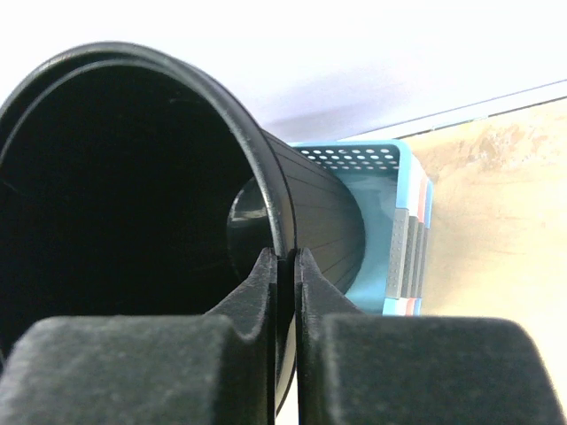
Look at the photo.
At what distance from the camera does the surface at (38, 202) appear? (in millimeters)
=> 206 millimeters
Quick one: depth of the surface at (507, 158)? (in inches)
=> 17.8 inches
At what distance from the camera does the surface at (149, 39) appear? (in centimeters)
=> 38.0 centimeters
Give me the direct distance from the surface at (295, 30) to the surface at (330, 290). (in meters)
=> 0.350 meters
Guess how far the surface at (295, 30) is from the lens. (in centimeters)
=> 36.8 centimeters
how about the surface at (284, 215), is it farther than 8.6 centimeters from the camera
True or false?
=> true
